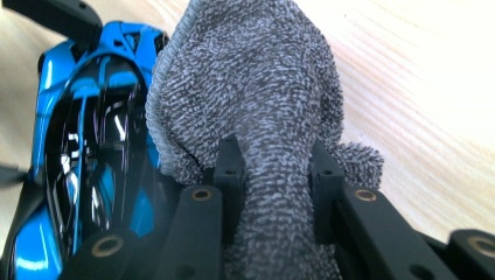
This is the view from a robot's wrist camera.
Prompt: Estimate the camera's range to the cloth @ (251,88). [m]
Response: 0.082 m

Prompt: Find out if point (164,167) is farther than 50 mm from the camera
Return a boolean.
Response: true

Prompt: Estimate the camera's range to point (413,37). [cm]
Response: 16.0 cm

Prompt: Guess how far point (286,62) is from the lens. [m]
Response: 0.082 m

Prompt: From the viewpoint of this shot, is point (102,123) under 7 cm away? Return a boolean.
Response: false

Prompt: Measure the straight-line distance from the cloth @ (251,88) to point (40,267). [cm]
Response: 10.0 cm

